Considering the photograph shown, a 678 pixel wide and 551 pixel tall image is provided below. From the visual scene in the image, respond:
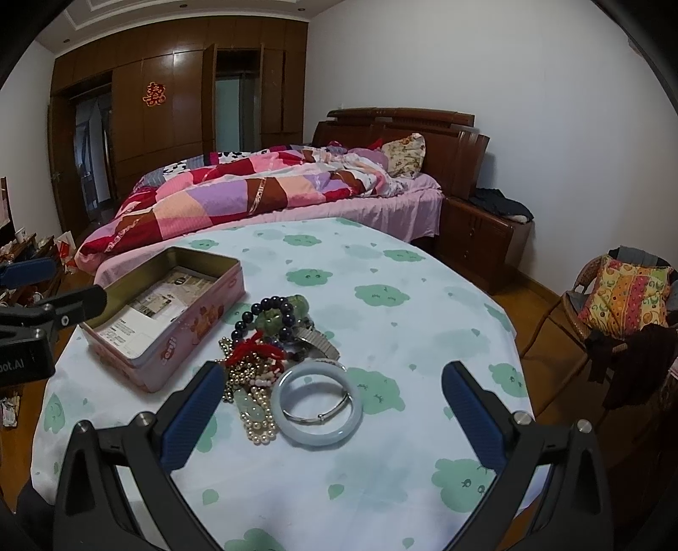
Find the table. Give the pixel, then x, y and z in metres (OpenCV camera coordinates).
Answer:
[424, 322], at (0.110, 0.039, 0.290)

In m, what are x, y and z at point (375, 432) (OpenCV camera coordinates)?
(0.035, 0.112, 0.179)

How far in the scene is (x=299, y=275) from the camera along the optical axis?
375 mm

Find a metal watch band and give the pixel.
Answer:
(318, 339)

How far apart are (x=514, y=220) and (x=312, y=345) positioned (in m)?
1.528

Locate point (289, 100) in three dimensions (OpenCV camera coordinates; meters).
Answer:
(-0.570, -2.589, 2.839)

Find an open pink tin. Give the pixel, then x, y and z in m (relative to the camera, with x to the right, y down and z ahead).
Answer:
(178, 339), at (-0.150, 0.050, 0.221)

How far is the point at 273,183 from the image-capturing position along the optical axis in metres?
1.078

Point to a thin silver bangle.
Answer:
(322, 418)

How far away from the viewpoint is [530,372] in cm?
90.0

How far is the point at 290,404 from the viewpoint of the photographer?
205mm

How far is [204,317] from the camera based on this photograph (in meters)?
0.262

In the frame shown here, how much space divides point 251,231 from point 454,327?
0.410m

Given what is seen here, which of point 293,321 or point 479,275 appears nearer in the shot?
point 293,321

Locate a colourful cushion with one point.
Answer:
(623, 293)

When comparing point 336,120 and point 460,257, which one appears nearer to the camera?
point 460,257

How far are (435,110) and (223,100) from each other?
3177 millimetres

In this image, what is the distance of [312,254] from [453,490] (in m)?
0.375

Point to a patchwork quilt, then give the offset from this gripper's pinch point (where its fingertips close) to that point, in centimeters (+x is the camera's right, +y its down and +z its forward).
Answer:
(254, 187), offset (-32.5, -47.2, 88.7)

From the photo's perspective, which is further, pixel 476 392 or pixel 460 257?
pixel 460 257

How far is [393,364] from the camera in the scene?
242mm

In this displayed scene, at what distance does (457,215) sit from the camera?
1.430m

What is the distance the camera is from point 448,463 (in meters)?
0.147
